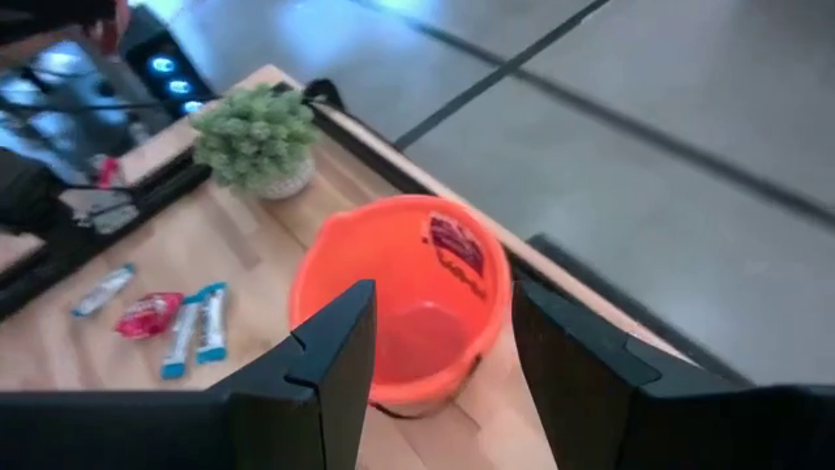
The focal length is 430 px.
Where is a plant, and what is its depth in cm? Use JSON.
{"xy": [256, 129], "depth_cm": 47.7}
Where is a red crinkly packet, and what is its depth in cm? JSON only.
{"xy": [146, 320], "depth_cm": 49.0}
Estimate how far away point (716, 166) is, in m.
1.46
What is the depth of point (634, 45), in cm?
191.5
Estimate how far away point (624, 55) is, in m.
1.89
